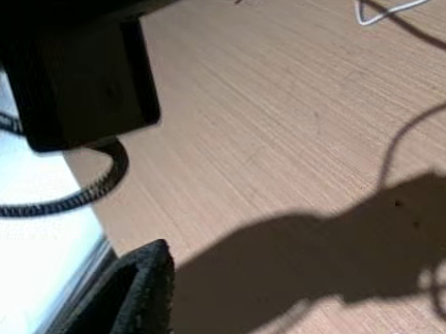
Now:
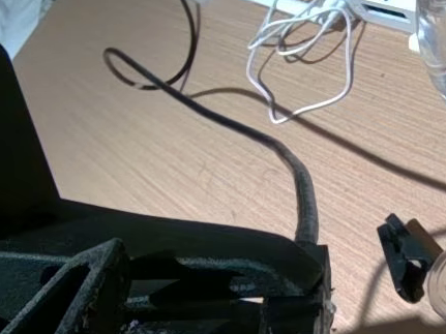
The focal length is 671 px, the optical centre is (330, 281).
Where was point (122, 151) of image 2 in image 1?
[206, 58]
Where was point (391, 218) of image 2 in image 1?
out of view
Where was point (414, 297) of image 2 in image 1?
out of view
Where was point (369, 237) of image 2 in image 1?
out of view
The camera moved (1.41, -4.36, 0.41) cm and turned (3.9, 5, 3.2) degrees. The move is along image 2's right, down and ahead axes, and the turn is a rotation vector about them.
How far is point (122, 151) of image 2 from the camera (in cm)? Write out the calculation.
In image 1: (206, 58)
Lens distortion: small
Corrected for the turn = (206, 58) rotated by (-3.9, -5, -3.2) degrees = (136, 112)
Disparity in y = 112 - 151 = -39 px
Pixels from centre = 112 - 281 = -169 px
Depth = (focal length * move down - pixels from centre * move ahead) / disparity = (671 * (-4.36) - (-169) * 0.41) / (-39) = (-2925.56 - (-69.29)) / (-39) = -2856.27 / (-39) = 73.2 cm
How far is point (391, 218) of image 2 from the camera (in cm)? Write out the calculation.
In image 1: out of view, so can't triangulate
Depth by eye ≈ 44.0 cm
